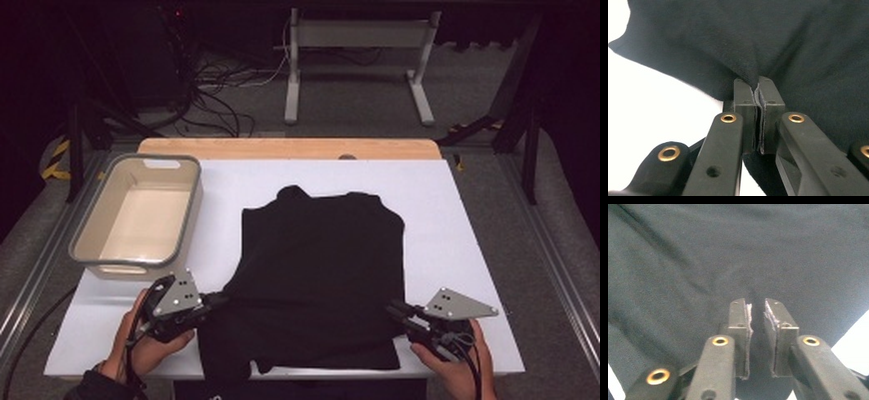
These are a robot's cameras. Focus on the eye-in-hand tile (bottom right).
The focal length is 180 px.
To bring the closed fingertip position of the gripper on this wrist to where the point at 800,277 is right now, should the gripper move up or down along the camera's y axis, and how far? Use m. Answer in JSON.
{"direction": "up", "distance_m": 0.036}

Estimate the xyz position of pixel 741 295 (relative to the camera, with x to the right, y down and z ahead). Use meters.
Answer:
(0.003, -0.006, 0.185)

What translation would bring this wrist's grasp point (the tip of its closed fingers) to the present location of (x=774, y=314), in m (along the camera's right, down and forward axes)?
(0.009, -0.002, -0.023)

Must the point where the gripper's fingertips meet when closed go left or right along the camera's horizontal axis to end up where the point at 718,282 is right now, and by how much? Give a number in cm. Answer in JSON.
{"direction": "left", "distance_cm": 3.1}

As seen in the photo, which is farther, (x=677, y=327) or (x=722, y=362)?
(x=677, y=327)

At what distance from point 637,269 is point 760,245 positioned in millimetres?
144

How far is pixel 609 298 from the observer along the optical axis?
7.06 inches

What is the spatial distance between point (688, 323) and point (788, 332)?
119 mm

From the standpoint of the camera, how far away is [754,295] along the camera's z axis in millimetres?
185

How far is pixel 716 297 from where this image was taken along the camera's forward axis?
0.18 m

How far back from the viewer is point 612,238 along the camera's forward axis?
223 millimetres

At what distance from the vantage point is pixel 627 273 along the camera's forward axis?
0.20 meters

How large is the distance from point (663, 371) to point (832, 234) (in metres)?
0.25

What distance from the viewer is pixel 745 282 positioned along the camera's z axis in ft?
0.63

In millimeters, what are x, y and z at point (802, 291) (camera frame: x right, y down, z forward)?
(68, -11, 188)

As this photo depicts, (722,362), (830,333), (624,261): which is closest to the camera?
(722,362)

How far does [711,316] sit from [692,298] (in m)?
0.03

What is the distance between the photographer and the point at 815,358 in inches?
2.43

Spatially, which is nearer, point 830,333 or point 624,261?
point 830,333

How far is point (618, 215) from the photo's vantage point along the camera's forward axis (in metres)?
0.24

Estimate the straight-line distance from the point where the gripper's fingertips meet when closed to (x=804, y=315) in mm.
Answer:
85

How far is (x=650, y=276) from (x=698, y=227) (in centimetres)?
8.6

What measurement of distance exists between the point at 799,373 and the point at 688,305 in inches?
5.40

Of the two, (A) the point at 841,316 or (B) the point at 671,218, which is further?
(B) the point at 671,218

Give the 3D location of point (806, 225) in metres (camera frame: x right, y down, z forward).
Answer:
(0.090, -0.100, 0.231)

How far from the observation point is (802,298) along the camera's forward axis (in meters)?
0.18

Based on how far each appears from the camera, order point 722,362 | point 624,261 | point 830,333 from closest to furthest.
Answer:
point 722,362, point 830,333, point 624,261
